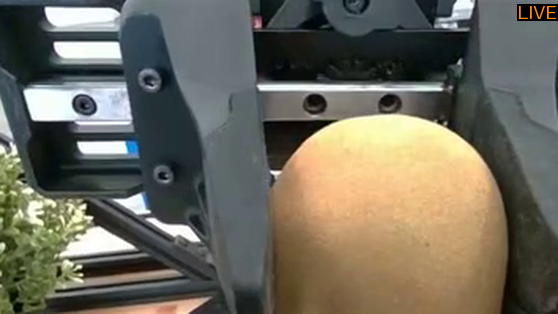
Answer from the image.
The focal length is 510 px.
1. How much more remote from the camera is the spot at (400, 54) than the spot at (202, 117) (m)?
0.039
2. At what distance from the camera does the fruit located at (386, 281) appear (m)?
0.079
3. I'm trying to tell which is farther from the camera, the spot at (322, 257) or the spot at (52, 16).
spot at (52, 16)
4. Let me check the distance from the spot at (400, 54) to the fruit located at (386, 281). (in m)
0.077
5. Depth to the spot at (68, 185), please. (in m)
0.155
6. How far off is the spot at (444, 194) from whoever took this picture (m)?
0.081
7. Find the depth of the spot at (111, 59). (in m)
0.146
